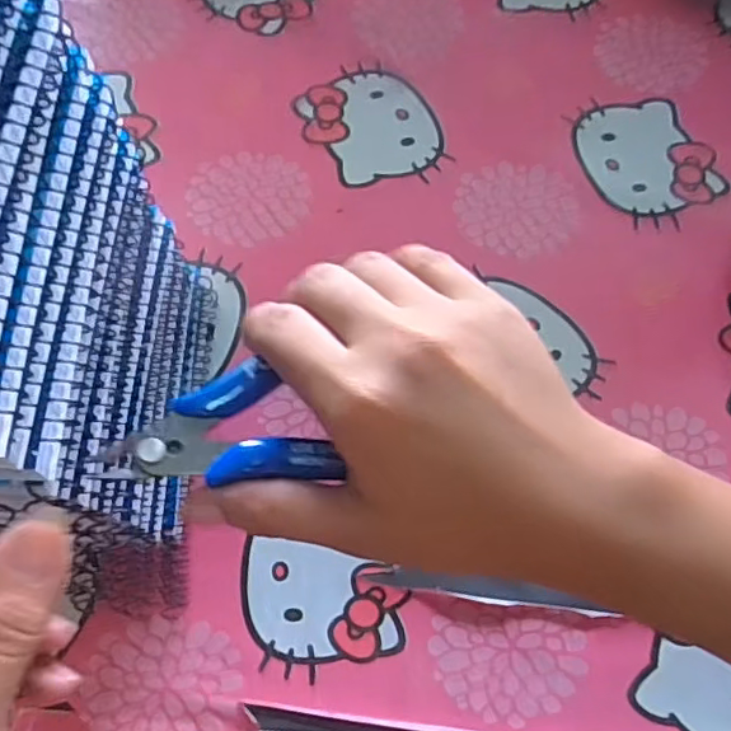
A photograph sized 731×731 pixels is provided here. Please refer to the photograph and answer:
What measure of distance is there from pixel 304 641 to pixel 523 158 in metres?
0.288

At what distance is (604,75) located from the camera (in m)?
0.442

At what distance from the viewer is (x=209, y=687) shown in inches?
11.65

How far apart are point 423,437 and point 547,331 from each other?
0.194 metres

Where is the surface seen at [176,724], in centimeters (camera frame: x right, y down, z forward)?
(-7.9, 15.2, 29.1)

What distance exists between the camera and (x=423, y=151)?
1.392 ft

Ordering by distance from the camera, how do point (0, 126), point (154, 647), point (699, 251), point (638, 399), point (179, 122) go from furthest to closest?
point (179, 122) > point (699, 251) > point (638, 399) > point (154, 647) > point (0, 126)

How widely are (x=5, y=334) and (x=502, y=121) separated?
1.064 feet

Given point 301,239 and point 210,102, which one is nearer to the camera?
point 301,239

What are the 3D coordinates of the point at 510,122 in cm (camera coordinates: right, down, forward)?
(8.5, -13.7, 43.1)

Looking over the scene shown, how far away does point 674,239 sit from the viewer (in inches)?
15.50

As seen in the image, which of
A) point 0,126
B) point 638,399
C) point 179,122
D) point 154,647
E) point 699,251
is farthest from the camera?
point 179,122

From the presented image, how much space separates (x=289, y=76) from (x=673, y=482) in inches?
13.65

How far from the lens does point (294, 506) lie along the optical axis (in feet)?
0.709

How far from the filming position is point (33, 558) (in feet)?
0.589

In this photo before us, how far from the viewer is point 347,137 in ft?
1.410

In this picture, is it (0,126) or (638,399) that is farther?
(638,399)

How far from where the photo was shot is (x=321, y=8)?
1.558 feet

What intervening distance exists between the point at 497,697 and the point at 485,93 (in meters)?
0.336

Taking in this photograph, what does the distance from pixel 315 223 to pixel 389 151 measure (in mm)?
63

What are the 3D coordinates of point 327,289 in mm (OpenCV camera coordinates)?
(-11, -22, 222)

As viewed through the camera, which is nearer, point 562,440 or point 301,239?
point 562,440

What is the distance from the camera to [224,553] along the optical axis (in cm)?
32.2
